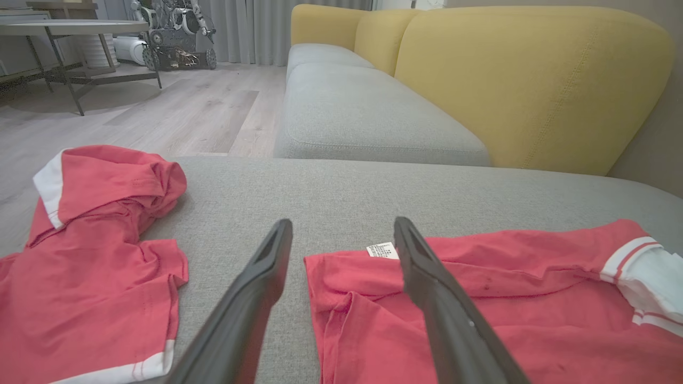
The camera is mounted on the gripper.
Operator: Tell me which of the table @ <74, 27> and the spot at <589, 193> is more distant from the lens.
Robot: The table @ <74, 27>.
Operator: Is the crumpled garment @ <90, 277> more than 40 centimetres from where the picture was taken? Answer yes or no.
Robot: No.
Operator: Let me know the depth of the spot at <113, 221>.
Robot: 23.0 centimetres.
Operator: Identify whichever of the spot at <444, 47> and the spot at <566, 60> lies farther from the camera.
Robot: The spot at <444, 47>.
